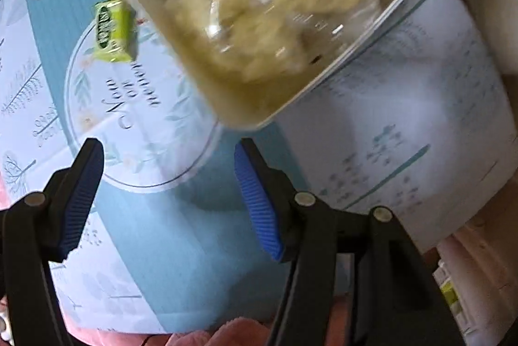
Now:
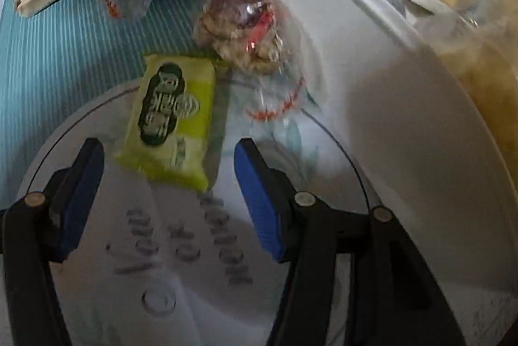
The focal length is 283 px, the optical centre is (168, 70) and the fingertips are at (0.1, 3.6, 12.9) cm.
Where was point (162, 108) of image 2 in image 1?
[104, 29]
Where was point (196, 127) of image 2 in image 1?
[118, 33]
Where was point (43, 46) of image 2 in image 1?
[53, 13]
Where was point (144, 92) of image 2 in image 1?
[96, 24]
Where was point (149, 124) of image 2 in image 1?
[101, 38]
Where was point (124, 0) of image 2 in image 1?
out of view
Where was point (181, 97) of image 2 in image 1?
[110, 21]
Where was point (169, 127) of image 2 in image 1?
[109, 36]
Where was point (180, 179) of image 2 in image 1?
[120, 58]
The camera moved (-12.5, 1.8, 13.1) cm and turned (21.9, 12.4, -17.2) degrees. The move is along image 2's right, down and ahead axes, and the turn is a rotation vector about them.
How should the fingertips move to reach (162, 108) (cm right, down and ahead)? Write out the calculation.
Match in image 1: (104, 29)
Lens distortion: small
Without the rotation = (104, 29) rotated by (-21.9, -12.4, 17.2) degrees = (35, 110)
Parallax in x = 35 - 162 = -127 px
Pixels from centre = 35 - 168 = -133 px
Depth = (focal length × move right - pixels from centre × move ahead) / parallax = (283 × (-12.5) - (-133) × 13.1) / (-127) = (-3537.5 - (-1742.3)) / (-127) = -1795.2 / (-127) = 14.1 cm
Right of the camera = (x - centre x) × depth / focal length = (162 - 168) × 14.1 / 283 = -0.3 cm
Down from the camera = (y - centre y) × depth / focal length = (108 - 70) × 14.1 / 283 = 1.9 cm
Offset = (right, down, depth) - fingertips = (-0.3, 1.9, 14.1) - (0.1, 3.6, 12.9) = (-0.4, -1.7, 1.2) cm
Would the fingertips close on that exact spot? no
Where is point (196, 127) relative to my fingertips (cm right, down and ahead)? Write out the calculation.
Match in image 1: (118, 33)
Lens distortion: small
Without the rotation = (118, 33) rotated by (-21.9, -12.4, 17.2) degrees = (48, 118)
Parallax in x = 48 - 196 = -148 px
Pixels from centre = 48 - 168 = -120 px
Depth = (focal length × move right - pixels from centre × move ahead) / parallax = (283 × (-12.5) - (-120) × 13.1) / (-148) = (-3537.5 - (-1572)) / (-148) = -1965.5 / (-148) = 13.3 cm
Right of the camera = (x - centre x) × depth / focal length = (196 - 168) × 13.3 / 283 = 1.3 cm
Down from the camera = (y - centre y) × depth / focal length = (127 - 70) × 13.3 / 283 = 2.7 cm
Offset = (right, down, depth) - fingertips = (1.3, 2.7, 13.3) - (0.1, 3.6, 12.9) = (1.2, -0.9, 0.4) cm
Would the fingertips close on that exact spot? maybe
